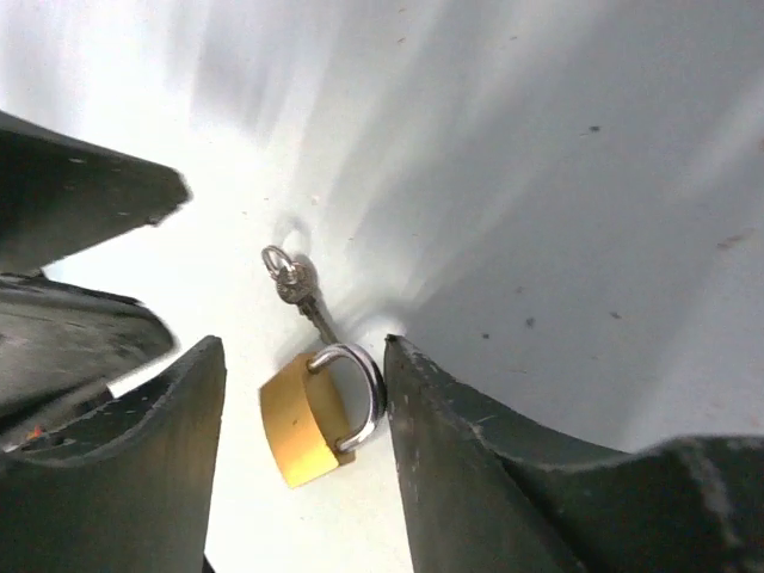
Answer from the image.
Query: Give the lateral move that would center the gripper on the brass padlock at pixel (314, 442).
Result: 0.3 cm to the right
